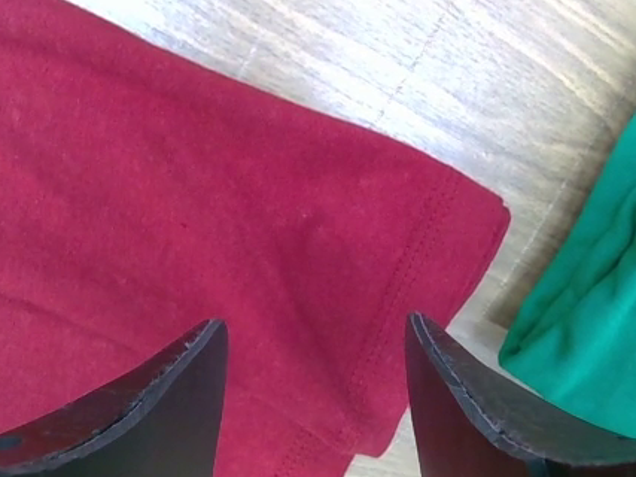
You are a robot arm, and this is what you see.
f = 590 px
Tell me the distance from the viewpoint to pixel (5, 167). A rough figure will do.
Approximately 8 inches.
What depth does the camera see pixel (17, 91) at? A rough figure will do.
About 7 inches from the camera.
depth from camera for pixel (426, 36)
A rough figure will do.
Depth: 8 inches.
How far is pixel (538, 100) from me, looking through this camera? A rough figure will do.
8 inches or so.
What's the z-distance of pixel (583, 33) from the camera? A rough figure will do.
The depth is 8 inches.
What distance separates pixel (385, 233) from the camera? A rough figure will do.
Close to 8 inches.
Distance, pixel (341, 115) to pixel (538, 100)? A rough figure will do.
Roughly 3 inches in a straight line.
